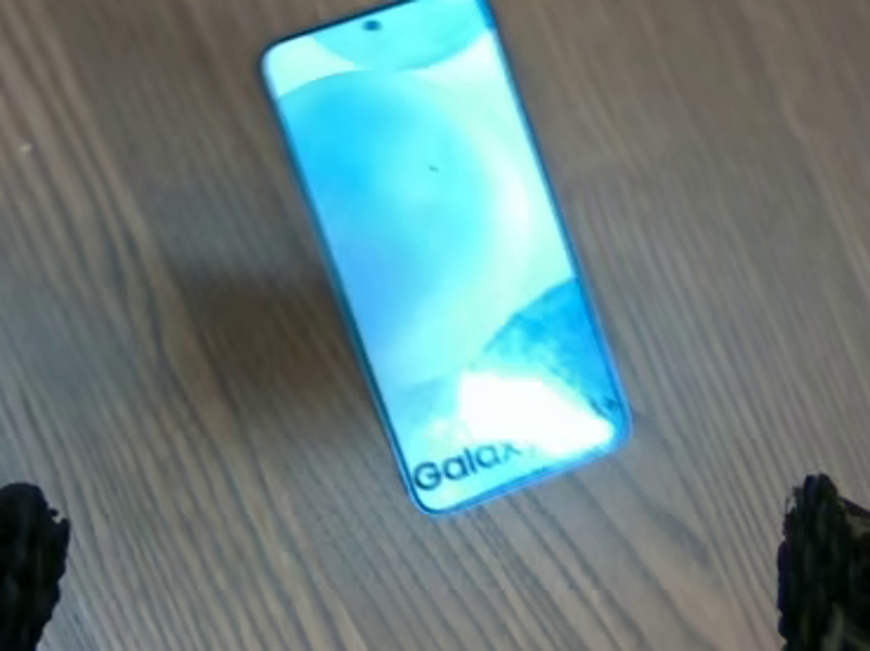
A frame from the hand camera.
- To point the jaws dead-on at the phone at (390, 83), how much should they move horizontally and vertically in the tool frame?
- 1.3 cm to the left / 1.5 cm up
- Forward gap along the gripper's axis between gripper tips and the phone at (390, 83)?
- ~17.6 cm
